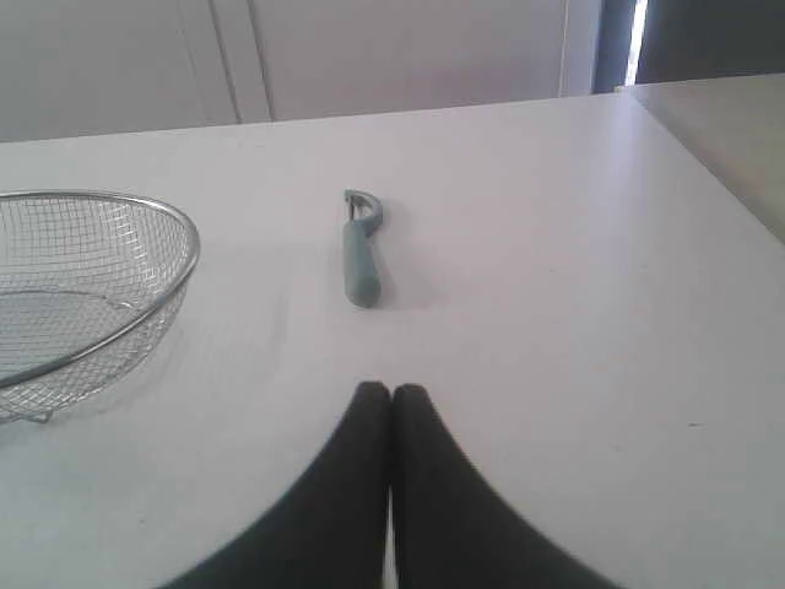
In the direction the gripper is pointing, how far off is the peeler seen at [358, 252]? That'd be 304 millimeters.
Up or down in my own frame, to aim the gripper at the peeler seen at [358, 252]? Shift down.
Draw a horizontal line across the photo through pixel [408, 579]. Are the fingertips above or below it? The fingertips appear above pixel [408, 579] in the photo.
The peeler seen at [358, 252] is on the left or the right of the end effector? Left.
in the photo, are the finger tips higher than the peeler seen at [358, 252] No.
